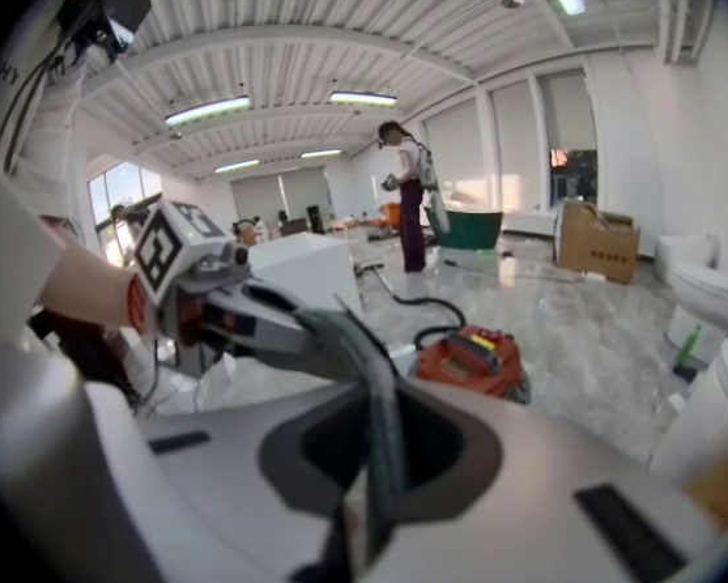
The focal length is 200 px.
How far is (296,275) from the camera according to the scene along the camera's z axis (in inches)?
43.46

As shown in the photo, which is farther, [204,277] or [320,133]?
[320,133]

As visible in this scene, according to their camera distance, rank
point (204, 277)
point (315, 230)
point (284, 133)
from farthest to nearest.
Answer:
point (315, 230)
point (284, 133)
point (204, 277)

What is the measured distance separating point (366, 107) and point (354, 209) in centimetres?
372.7

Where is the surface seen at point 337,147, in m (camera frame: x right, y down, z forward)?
(-0.920, -4.525, 5.300)

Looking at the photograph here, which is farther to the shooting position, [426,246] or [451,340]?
[426,246]

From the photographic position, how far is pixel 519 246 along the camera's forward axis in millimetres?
2184

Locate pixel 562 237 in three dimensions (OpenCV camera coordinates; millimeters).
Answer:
(1935, -515, 1317)

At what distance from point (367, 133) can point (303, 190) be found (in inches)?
107.40

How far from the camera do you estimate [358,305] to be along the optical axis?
1.412 meters

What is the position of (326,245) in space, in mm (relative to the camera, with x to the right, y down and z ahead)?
(-243, -293, 1220)

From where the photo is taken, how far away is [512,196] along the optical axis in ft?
8.493

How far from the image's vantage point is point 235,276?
7.12 inches

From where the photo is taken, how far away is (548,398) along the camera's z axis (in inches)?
21.81

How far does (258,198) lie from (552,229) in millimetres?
7527

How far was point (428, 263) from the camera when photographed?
2192 millimetres

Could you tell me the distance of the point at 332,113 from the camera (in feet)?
9.789

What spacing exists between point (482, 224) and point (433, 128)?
313.8cm

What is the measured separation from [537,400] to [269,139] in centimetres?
631.6

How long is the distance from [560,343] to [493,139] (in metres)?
3.501

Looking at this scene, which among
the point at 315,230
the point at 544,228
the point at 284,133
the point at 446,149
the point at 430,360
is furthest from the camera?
the point at 315,230

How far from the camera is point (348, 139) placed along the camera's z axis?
15.803ft
